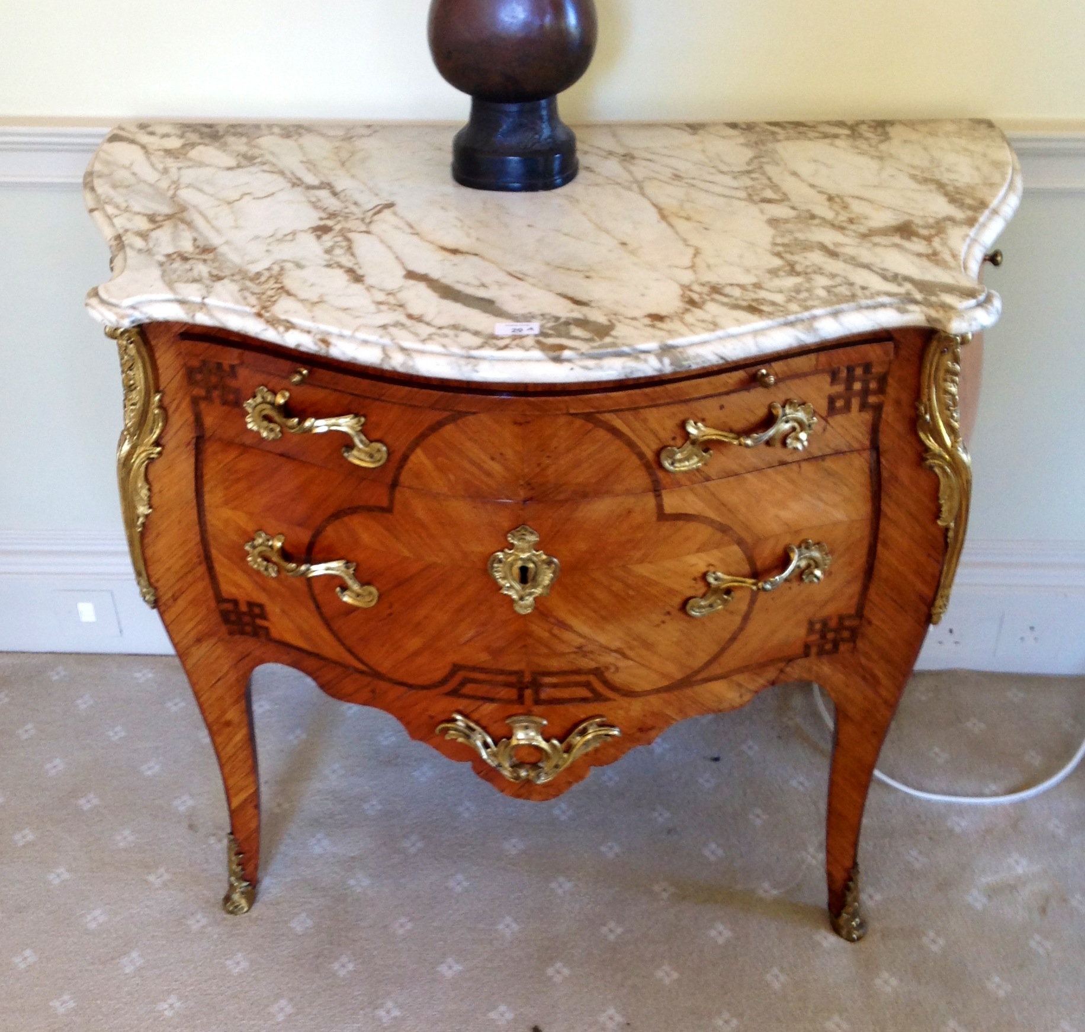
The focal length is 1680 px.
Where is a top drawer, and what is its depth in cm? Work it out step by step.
Location: (543, 422)
Edge pixels: (202, 422), (875, 422)
Apparent span = 875 - 202 = 673 px
Actual span ≈ 61.1 cm
Distance = focal length · actual span / apparent span = 1680 · 61.1 / 673 = 152.5 cm
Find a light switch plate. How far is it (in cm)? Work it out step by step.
Location: (87, 613)
Edge pixels: (53, 602), (119, 624)
Apparent span = √((119 - 53)² + (624 - 602)²) = 70 px
Actual span ≈ 9.6 cm
Distance = focal length · actual span / apparent span = 1680 · 9.6 / 70 = 230.4 cm
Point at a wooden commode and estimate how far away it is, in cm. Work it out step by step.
Location: (548, 428)
Edge pixels: (125, 434), (958, 428)
Apparent span = √((958 - 125)² + (434 - 428)²) = 833 px
Actual span ≈ 79.0 cm
Distance = focal length · actual span / apparent span = 1680 · 79.0 / 833 = 159.3 cm
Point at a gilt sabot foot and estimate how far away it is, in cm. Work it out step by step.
Location: (237, 881)
Edge pixels: (231, 835), (240, 913)
Apparent span = √((240 - 231)² + (913 - 835)²) = 79 px
Actual span ≈ 9.1 cm
Distance = focal length · actual span / apparent span = 1680 · 9.1 / 79 = 193.5 cm
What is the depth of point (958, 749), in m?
2.175
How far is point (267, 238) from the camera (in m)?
1.592
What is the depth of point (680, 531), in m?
1.571
